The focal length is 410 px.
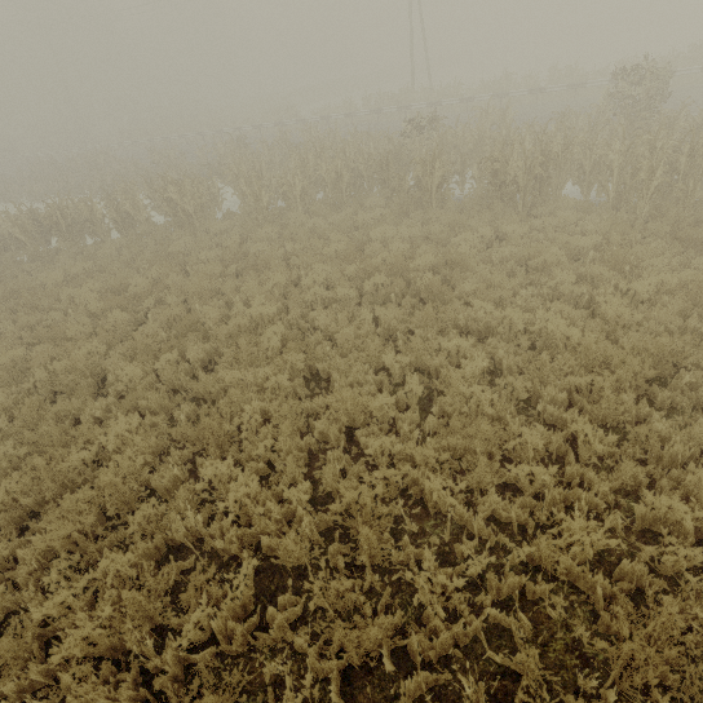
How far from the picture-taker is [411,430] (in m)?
5.91

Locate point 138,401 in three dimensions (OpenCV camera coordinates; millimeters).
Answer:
(-3664, 854, 6974)

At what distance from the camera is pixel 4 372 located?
26.5 ft

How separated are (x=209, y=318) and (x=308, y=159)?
374 inches

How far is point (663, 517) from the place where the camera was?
14.3 ft

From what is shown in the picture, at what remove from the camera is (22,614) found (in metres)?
4.32

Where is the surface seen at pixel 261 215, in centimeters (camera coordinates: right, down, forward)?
(-305, -460, 1390)

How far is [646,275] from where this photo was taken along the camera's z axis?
7.90 metres

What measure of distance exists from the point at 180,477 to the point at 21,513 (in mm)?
2186

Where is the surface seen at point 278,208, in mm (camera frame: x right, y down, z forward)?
(-2709, -5251, 15165)

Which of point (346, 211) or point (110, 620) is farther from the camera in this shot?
point (346, 211)

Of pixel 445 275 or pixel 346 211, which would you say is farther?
pixel 346 211

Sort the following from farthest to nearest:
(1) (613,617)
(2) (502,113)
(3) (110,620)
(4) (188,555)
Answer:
(2) (502,113), (4) (188,555), (3) (110,620), (1) (613,617)

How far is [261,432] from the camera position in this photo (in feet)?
19.3

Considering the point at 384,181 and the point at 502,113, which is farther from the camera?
the point at 502,113

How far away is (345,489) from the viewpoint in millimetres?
5153

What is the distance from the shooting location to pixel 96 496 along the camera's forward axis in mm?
5439

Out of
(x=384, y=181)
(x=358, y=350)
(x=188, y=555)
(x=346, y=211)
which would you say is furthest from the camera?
(x=384, y=181)

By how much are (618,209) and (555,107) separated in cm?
1443

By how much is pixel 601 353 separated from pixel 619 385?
0.67 meters
